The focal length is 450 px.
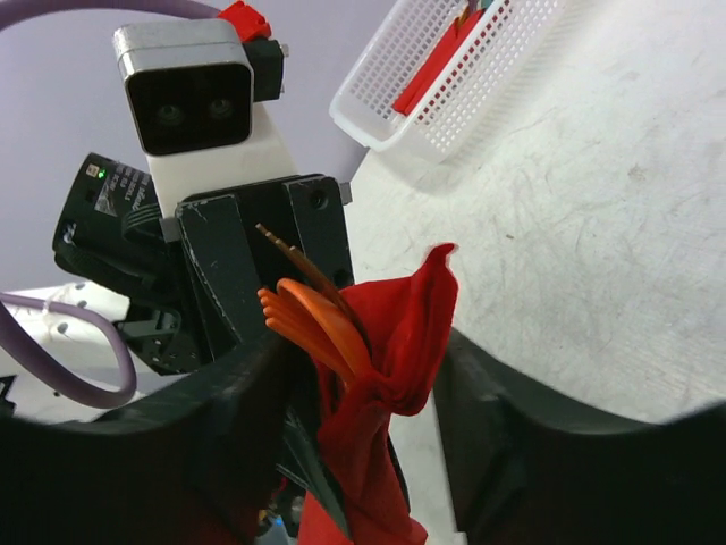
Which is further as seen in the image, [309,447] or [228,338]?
[228,338]

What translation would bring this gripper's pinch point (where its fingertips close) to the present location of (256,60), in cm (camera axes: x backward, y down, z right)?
(-1.0, -9.4, -3.4)

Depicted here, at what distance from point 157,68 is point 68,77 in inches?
23.52

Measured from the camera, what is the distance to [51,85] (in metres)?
0.59

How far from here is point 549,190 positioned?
1.521ft

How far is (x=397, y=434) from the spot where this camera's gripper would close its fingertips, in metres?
0.37

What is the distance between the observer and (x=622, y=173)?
1.338ft

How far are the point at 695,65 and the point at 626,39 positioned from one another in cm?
9.6

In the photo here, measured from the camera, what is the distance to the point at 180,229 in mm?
158

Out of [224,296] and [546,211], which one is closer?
[224,296]

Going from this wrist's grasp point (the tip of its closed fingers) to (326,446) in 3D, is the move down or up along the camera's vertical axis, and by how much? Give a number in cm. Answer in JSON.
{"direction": "down", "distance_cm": 2.8}

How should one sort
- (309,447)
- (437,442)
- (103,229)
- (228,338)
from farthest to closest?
(437,442), (103,229), (228,338), (309,447)

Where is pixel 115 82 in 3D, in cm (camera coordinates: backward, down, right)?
(-62.2, -26.5, -34.6)

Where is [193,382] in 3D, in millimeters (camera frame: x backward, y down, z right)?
(-94, 24, -35)

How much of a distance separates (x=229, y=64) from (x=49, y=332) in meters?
0.25

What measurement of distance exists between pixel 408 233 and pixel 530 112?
0.21 m

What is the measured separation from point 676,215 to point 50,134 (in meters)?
0.74

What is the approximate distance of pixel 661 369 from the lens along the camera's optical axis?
32.1 cm

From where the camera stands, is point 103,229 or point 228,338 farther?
point 103,229

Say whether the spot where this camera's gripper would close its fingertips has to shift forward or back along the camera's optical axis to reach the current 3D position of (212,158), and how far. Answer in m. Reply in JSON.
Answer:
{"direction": "forward", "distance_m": 0.029}

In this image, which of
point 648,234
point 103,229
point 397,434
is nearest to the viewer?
point 103,229

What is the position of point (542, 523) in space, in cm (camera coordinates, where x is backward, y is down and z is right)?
(-7.4, 4.2, 3.0)

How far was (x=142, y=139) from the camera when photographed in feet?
0.54

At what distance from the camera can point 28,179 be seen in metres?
0.62

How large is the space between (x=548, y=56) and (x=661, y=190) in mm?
267

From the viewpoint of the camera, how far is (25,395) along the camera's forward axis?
39.7 cm

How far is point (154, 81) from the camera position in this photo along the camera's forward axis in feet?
0.47
